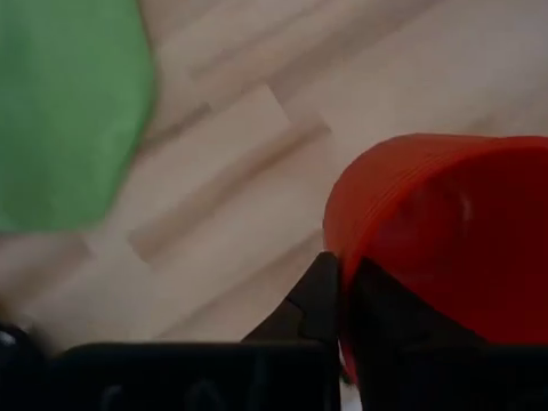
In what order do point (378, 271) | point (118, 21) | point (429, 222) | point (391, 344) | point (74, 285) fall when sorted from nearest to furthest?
point (391, 344) < point (378, 271) < point (429, 222) < point (118, 21) < point (74, 285)

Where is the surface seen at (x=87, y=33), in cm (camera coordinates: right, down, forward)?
(-14.0, -13.0, 29.2)

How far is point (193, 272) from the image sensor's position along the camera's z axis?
34.2cm

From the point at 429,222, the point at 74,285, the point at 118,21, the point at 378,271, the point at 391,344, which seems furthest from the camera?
the point at 74,285

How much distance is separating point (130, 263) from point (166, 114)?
0.133 metres

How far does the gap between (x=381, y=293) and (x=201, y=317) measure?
11.92 inches

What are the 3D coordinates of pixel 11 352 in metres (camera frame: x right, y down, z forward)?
(-0.217, 0.122, 0.325)

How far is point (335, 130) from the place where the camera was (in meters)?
0.327

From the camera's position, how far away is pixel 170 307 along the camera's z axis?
0.347 m

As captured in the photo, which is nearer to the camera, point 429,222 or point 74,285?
point 429,222

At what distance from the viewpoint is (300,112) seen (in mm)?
322

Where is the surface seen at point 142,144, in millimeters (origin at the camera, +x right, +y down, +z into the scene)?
(-109, -51, 319)

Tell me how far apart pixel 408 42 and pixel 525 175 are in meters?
0.237

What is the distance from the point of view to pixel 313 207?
0.338 metres

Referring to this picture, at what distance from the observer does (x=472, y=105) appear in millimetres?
331

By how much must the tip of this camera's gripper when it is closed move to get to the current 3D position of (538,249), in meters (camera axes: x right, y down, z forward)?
(0.079, -0.004, 0.021)

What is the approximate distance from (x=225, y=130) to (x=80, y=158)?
117 mm

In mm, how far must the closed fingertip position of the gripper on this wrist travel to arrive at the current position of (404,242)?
70

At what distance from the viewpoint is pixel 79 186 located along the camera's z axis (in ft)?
1.031

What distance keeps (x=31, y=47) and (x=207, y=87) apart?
129 mm

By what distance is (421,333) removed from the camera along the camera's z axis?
5.8 cm

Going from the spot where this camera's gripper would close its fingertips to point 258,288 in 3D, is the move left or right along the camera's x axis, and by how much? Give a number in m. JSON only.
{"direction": "left", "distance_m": 0.034}

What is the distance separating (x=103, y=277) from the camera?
13.30 inches

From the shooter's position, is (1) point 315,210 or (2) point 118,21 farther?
(1) point 315,210

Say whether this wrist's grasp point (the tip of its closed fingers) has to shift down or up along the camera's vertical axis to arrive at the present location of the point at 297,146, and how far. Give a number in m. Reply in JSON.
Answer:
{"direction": "up", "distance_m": 0.072}

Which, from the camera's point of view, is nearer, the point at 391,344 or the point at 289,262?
the point at 391,344
